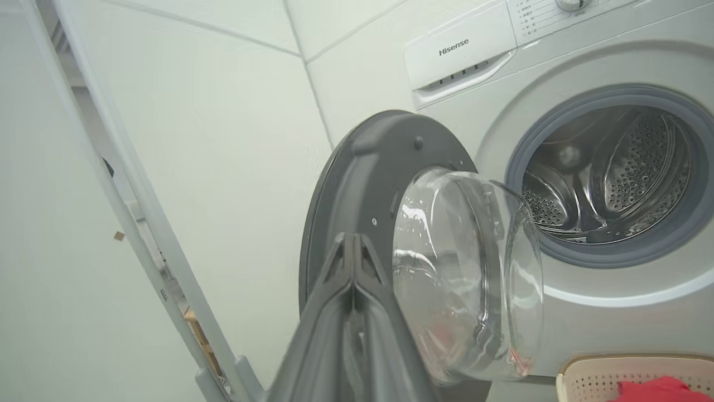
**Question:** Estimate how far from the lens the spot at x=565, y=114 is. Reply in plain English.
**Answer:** The depth of the spot at x=565, y=114 is 45.6 cm.

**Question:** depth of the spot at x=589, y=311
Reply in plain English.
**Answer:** The depth of the spot at x=589, y=311 is 50.7 cm.

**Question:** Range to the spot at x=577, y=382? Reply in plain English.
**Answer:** From the viewpoint of this photo, the spot at x=577, y=382 is 47.1 cm away.

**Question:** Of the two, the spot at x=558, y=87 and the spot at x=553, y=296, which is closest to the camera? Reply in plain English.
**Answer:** Of the spot at x=553, y=296 and the spot at x=558, y=87, the one nearer the lens is the spot at x=558, y=87.

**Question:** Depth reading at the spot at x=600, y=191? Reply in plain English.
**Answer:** The image puts the spot at x=600, y=191 at a depth of 48.3 cm.

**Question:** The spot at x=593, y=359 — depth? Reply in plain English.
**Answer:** The range from the camera to the spot at x=593, y=359 is 49.1 cm.

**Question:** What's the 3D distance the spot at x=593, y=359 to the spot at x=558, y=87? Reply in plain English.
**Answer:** distance from the spot at x=593, y=359 to the spot at x=558, y=87 is roughly 50.1 cm

